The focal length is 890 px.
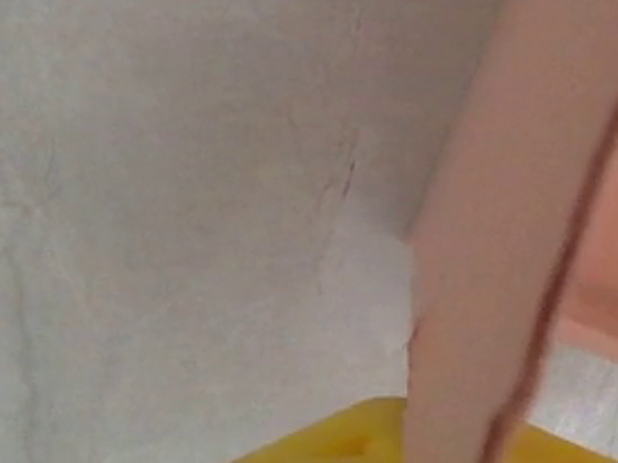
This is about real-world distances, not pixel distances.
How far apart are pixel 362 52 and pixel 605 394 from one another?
107mm

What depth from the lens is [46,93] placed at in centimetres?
19.8

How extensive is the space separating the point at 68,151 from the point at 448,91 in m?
0.09

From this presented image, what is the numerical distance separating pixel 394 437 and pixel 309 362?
0.436 feet

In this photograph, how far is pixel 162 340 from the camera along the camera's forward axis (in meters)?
0.21

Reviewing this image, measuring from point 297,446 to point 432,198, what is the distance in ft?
0.42

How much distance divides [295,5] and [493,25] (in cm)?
4.8

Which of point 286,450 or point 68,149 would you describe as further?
point 68,149

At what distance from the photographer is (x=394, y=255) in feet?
0.70

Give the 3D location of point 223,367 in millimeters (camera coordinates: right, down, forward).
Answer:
(-19, 31, 214)

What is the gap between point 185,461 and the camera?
217 millimetres

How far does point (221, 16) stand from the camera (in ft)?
0.65

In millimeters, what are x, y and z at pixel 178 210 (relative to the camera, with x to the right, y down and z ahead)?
(-29, -5, 206)

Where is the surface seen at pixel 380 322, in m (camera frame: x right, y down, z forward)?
(0.018, 0.021, 0.216)

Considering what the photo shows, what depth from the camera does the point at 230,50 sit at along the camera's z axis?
0.20 m

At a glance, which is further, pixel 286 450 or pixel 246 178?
pixel 246 178

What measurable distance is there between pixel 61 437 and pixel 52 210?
5.1 cm

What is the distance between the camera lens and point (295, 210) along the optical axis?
209 mm

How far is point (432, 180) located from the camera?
0.21m

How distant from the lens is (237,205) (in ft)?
0.68

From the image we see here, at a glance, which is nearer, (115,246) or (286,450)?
(286,450)
